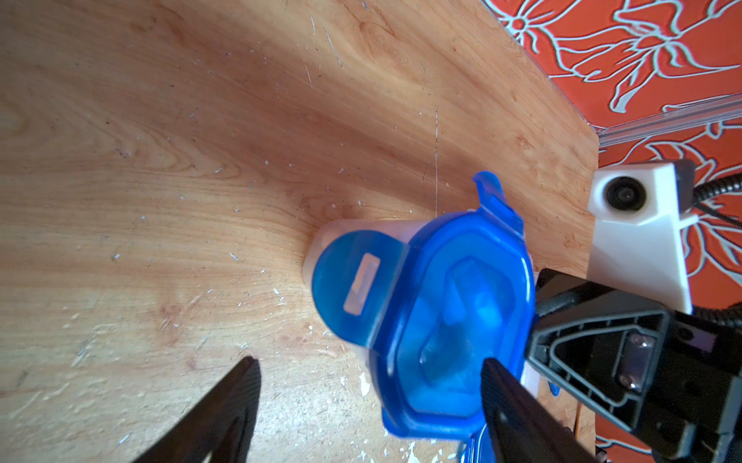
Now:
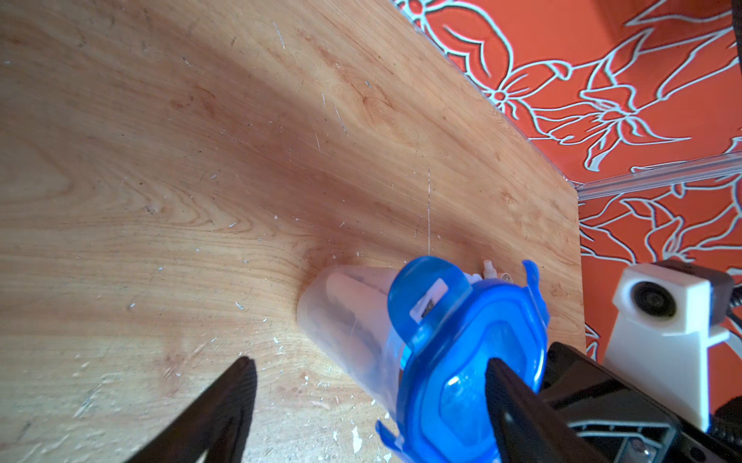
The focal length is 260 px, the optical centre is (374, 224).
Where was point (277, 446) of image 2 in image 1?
[284, 391]
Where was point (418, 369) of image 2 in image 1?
moved
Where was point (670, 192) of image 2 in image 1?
[705, 133]
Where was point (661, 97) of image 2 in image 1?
[712, 14]
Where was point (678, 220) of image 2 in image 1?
[710, 163]
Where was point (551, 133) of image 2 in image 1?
[575, 69]
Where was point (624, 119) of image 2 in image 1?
[663, 46]
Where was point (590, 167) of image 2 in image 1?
[616, 108]
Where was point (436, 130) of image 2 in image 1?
[445, 63]
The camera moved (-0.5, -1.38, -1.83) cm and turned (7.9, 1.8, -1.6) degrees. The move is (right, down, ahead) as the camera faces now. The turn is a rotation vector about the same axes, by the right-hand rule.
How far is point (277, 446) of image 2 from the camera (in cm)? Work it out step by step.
Match in image 1: (284, 391)
Lens distortion: small, but non-square pixels can throw off triangulation
Depth by eye ≈ 19.9 cm
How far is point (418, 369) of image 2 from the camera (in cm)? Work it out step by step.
Match in image 1: it moved, so can't triangulate
Depth by eye ≈ 10.6 cm
